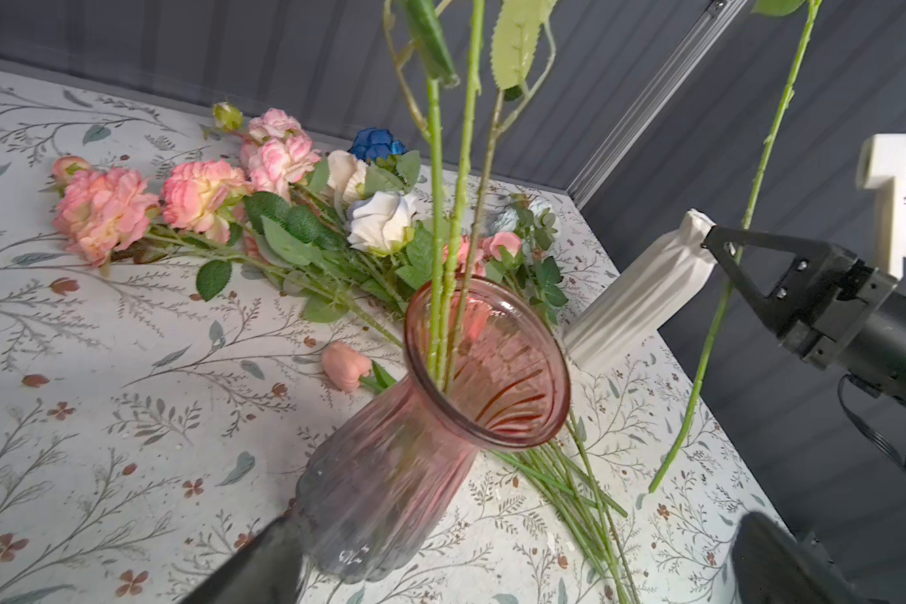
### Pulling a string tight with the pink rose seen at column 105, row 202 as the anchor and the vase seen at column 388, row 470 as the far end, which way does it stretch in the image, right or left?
right

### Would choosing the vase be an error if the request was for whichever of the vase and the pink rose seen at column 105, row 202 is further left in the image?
yes

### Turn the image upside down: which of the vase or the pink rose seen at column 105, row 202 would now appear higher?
the vase

